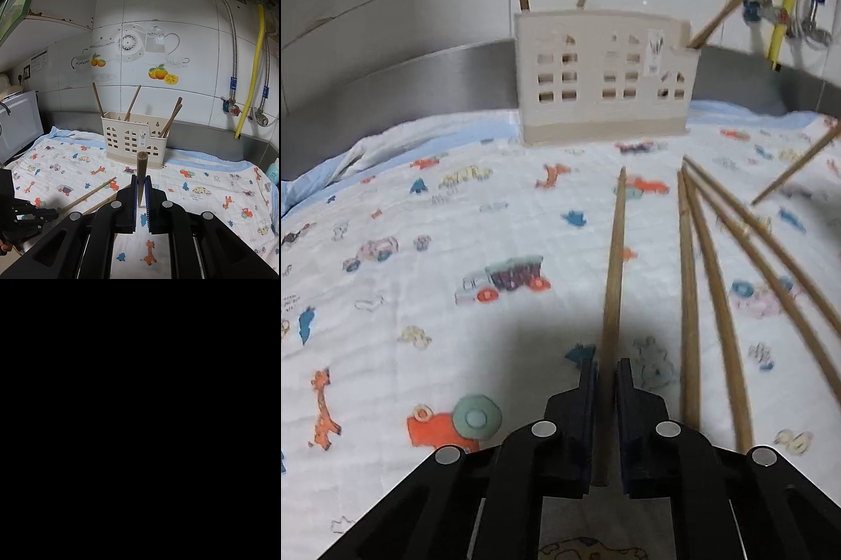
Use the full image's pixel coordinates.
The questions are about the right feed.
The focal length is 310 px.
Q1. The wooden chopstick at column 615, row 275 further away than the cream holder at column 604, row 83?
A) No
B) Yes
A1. A) No

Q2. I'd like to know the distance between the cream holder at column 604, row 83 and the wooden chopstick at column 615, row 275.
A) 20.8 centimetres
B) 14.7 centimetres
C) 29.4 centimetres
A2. A) 20.8 centimetres

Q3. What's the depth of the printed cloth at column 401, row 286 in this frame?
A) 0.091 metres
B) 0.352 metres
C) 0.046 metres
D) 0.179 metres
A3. D) 0.179 metres

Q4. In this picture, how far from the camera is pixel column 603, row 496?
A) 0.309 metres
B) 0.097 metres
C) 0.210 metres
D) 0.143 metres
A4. B) 0.097 metres

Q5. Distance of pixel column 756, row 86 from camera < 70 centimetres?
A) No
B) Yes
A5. B) Yes

